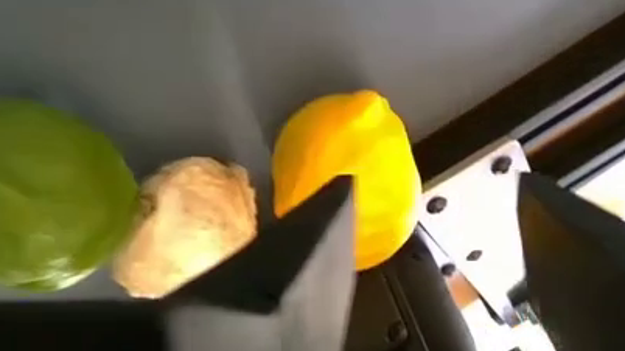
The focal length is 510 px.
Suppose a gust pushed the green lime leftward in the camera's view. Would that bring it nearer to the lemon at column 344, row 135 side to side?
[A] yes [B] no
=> B
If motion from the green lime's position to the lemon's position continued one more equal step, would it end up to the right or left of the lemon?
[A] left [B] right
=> B
